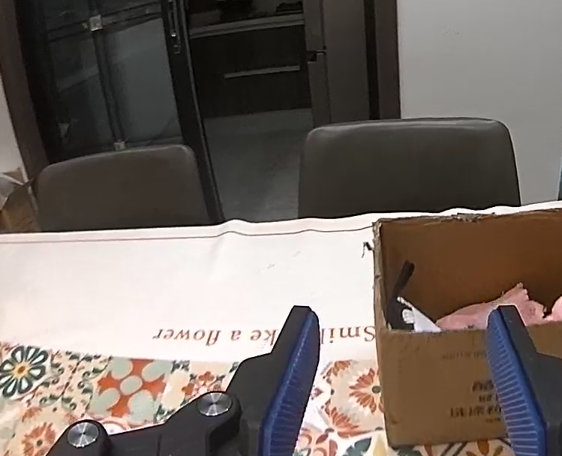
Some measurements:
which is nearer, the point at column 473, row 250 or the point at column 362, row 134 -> point at column 473, row 250
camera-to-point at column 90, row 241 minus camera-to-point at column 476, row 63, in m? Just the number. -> -0.513
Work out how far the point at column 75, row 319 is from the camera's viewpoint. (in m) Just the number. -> 0.610
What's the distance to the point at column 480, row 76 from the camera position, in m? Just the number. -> 1.328
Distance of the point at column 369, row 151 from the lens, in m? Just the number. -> 0.760
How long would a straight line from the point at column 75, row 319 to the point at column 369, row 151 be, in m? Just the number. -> 0.539
